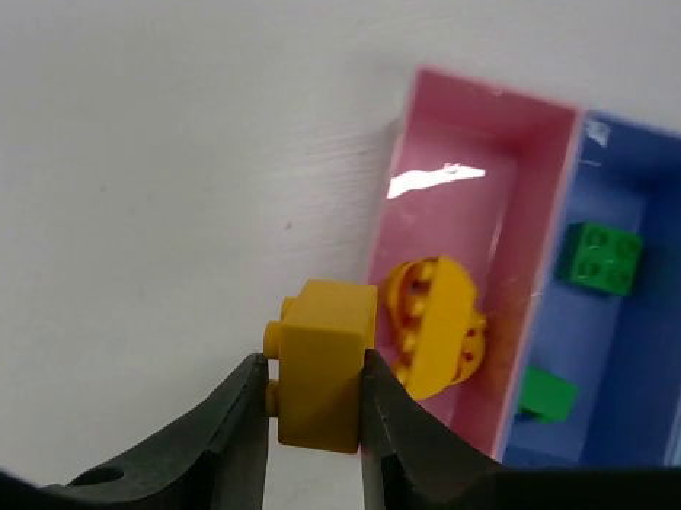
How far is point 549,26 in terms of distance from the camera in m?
0.321

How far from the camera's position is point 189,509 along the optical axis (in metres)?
0.062

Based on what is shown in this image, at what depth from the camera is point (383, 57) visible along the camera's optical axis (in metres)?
0.318

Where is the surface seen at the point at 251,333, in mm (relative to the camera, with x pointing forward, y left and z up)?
(309, 48, -43)

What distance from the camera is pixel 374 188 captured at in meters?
0.314

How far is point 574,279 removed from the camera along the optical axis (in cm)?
29.4

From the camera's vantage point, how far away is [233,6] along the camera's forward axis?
317 mm

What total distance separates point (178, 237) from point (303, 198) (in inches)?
2.78

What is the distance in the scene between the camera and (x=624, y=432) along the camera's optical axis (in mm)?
275

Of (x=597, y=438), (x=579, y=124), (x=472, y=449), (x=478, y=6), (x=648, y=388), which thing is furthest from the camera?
(x=478, y=6)

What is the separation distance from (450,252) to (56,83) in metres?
0.231

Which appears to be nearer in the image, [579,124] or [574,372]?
[579,124]

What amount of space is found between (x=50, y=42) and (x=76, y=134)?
52mm

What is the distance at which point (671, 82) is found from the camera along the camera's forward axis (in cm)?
32.2

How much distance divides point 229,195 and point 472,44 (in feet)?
0.511

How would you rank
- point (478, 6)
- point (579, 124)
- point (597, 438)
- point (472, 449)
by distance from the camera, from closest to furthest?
point (472, 449), point (579, 124), point (597, 438), point (478, 6)

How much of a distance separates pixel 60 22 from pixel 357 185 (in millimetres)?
183

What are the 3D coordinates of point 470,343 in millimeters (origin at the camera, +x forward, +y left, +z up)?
(275, -63, -43)

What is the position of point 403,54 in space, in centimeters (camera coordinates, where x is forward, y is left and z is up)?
(31.8, -3.4, 10.9)

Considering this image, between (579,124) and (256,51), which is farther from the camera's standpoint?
(256,51)

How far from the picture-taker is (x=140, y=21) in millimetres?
315

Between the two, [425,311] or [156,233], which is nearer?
[425,311]

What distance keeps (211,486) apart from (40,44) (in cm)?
31.7
